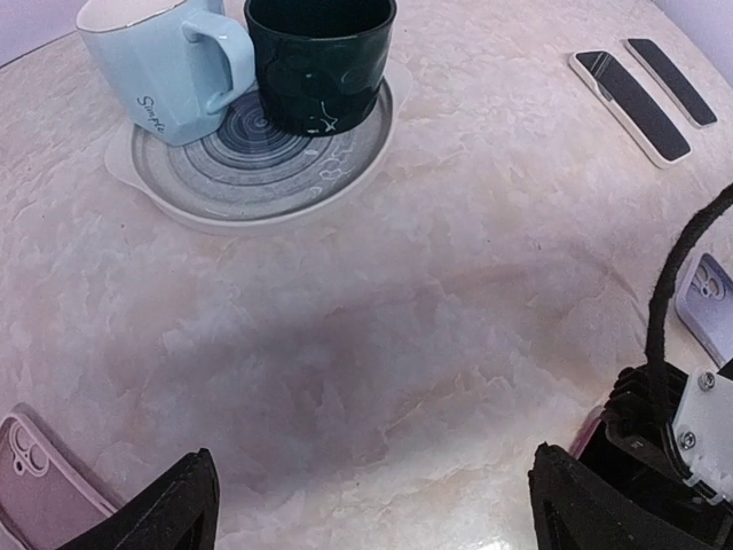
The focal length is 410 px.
> Is the black phone at (599, 69) inside 0.18 m of the manipulator's finger tips? Reply YES or NO.
NO.
> How deep is the light blue mug at (176, 60) relative to the fingertips, in the gripper's pointing direction?
0.147 m.
> What lateral offset do the fingertips have to make up to be aligned with the phone case at (703, 303)?
0.274 m right.
> Checking alignment with the light blue mug at (176, 60): does the arm go left or right?
Left.
